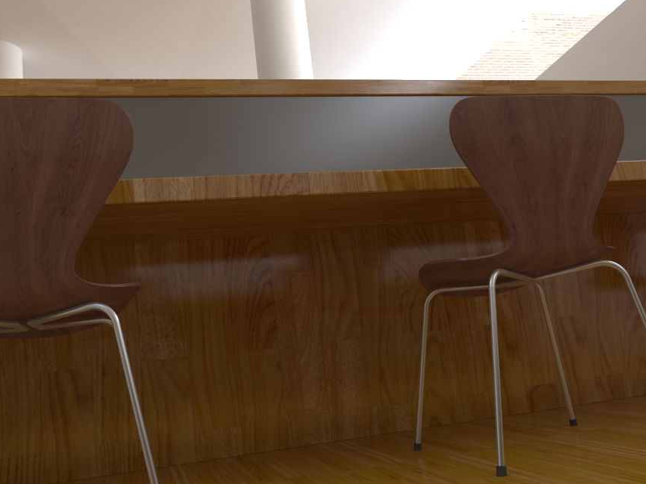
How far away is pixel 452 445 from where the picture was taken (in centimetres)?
151

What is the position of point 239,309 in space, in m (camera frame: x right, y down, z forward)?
(-0.22, 0.18, 1.75)

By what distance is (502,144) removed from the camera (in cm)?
128

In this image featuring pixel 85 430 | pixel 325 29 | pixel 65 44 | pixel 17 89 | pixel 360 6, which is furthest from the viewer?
pixel 65 44

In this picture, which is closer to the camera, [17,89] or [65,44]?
[17,89]

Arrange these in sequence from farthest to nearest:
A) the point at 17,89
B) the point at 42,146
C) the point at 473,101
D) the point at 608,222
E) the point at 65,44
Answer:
the point at 65,44 → the point at 608,222 → the point at 17,89 → the point at 473,101 → the point at 42,146

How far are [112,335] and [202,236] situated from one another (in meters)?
0.33

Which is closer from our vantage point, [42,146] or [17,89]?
[42,146]

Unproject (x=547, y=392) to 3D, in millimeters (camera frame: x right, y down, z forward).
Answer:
(647, 434, 1952)

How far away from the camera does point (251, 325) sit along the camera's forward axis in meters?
1.75

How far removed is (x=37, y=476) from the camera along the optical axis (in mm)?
1555

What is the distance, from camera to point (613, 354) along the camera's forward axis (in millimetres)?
2032

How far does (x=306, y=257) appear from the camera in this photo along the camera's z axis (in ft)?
5.99

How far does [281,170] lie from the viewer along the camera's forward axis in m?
1.90

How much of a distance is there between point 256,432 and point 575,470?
32.6 inches

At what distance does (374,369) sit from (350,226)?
0.39 metres

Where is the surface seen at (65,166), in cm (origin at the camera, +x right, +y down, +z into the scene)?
(-41, -12, 105)

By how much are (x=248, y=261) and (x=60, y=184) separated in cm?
77

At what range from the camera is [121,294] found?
113 cm

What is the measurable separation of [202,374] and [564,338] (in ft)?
3.49

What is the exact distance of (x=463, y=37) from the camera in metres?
6.13

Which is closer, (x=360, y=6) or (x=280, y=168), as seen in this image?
(x=280, y=168)

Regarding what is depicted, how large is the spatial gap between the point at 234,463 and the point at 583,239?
0.93 metres
